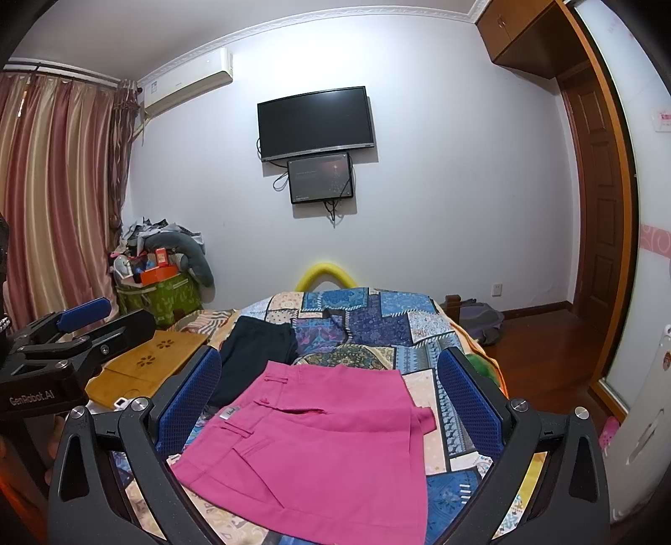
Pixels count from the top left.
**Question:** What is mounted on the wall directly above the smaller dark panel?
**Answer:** A flat-screen TV

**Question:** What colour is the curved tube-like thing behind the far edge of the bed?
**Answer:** The curved thing behind the bed is yellow.

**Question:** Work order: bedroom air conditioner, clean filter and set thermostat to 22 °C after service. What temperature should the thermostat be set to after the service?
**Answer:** 22 °C

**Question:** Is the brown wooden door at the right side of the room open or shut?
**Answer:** The brown wooden door looks shut.

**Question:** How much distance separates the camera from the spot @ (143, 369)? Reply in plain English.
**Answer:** The spot @ (143, 369) lies at roughly 0.70 m from the camera.

